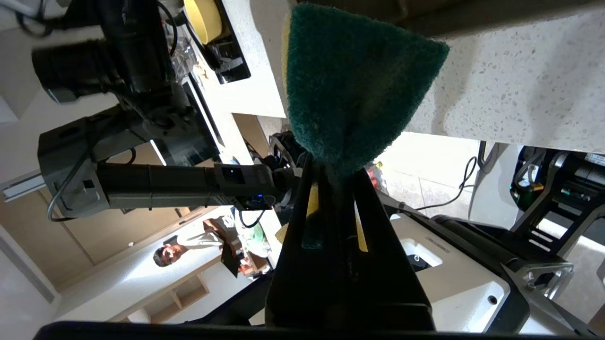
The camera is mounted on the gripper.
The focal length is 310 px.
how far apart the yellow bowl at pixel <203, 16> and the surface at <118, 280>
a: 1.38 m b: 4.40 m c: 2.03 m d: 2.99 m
d: 2.99 m
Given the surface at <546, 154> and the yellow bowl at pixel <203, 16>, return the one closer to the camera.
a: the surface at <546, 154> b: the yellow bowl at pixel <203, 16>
b: the yellow bowl at pixel <203, 16>
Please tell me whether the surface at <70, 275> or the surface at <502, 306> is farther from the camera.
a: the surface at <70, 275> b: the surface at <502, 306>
a: the surface at <70, 275>
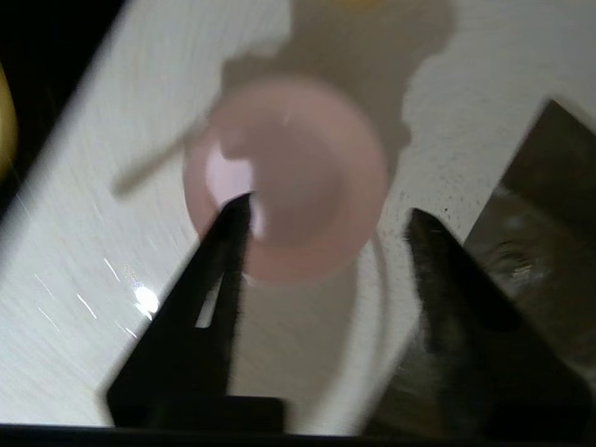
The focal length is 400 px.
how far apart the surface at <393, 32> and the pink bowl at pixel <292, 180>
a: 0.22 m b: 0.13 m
b: 0.13 m
